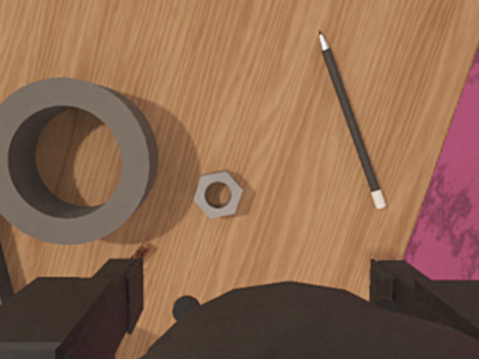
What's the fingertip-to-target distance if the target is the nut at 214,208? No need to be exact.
19 cm
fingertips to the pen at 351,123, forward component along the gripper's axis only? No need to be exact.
20 cm
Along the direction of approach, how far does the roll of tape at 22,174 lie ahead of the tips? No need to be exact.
18 cm
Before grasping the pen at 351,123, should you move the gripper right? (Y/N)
Y
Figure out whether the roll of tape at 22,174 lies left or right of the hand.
Left
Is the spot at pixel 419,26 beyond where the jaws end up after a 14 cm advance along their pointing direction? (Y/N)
Y
